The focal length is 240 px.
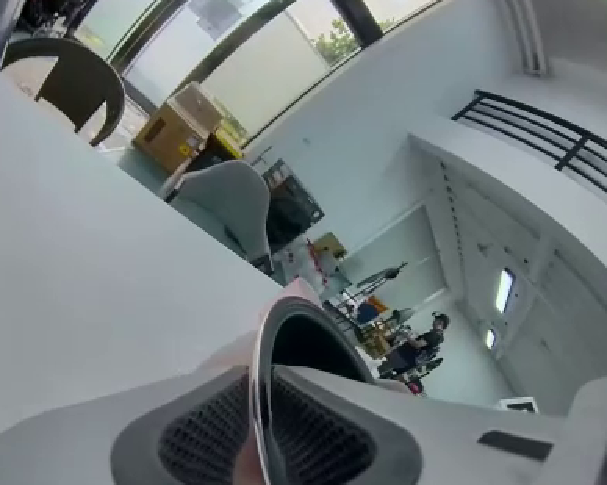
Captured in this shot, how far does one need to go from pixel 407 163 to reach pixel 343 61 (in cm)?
195.0

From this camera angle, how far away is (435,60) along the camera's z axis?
3.037 m

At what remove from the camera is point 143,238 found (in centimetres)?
33.0

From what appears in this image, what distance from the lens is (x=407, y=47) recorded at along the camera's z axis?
9.400ft

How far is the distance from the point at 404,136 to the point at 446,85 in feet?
3.775

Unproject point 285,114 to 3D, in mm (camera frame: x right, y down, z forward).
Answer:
(-209, -1795, 3136)

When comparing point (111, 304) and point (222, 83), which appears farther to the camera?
point (222, 83)

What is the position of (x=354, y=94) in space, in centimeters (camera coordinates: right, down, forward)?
(77.2, -208.4, 312.0)

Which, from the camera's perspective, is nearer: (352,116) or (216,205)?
(216,205)

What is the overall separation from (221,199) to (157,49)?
295.9cm

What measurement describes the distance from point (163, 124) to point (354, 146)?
2.695 meters

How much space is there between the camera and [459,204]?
4.379 meters

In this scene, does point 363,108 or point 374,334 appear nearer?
point 363,108

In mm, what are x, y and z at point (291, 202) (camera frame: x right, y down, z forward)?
(-128, -456, 2700)

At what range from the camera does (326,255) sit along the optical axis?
442.1cm

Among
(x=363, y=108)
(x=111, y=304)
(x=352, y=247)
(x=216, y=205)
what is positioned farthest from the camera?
(x=352, y=247)

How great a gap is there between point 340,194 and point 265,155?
1439 millimetres

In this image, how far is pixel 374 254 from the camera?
16.893ft

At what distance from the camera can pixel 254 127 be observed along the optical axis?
10.741 ft

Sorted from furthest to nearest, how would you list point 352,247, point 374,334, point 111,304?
1. point 374,334
2. point 352,247
3. point 111,304

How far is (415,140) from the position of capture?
361.1 centimetres

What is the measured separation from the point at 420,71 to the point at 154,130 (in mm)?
3764

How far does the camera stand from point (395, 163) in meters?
3.929
